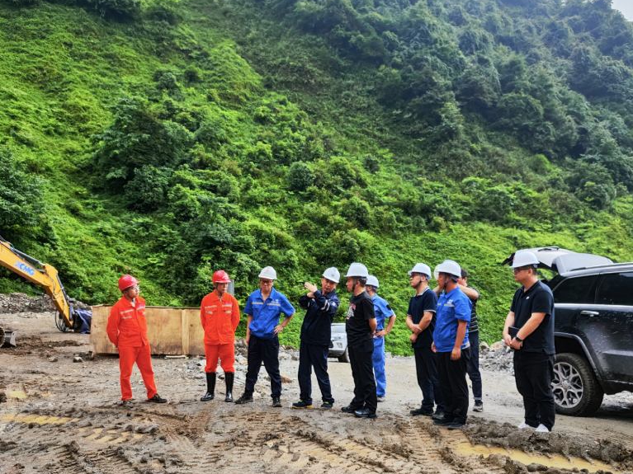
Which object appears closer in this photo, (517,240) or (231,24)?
(517,240)

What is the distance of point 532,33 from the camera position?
209 ft

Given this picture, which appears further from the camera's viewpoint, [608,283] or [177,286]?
[177,286]

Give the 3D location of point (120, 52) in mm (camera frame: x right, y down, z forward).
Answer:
(-12596, -11834, 32599)

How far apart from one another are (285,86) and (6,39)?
1776cm

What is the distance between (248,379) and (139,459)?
103 inches

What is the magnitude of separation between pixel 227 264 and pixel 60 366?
362 inches

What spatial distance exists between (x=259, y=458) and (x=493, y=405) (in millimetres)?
4213

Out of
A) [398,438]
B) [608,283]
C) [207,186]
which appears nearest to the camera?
[398,438]

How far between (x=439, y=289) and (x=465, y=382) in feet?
3.96

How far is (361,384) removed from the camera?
6103mm

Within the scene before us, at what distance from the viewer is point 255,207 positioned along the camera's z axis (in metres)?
23.7

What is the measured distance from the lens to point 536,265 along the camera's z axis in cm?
542

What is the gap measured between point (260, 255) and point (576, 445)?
16.1m

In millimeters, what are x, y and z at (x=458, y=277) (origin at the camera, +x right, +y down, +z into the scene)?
(1605, 459, 5794)

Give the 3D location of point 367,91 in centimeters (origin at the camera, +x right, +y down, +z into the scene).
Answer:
(390, -1118, 3931)

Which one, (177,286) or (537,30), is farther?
(537,30)

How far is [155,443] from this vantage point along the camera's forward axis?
190 inches

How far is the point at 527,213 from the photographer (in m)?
30.5

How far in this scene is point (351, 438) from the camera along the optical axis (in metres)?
5.00

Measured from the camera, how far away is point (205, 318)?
688 cm

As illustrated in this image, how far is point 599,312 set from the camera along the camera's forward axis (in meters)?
6.02

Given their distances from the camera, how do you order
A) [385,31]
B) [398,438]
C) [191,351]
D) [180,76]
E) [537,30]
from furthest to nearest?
1. [537,30]
2. [385,31]
3. [180,76]
4. [191,351]
5. [398,438]
